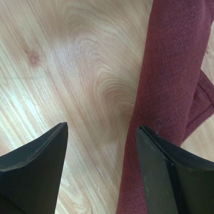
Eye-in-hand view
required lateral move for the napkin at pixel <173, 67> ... right
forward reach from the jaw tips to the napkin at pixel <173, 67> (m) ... 0.047
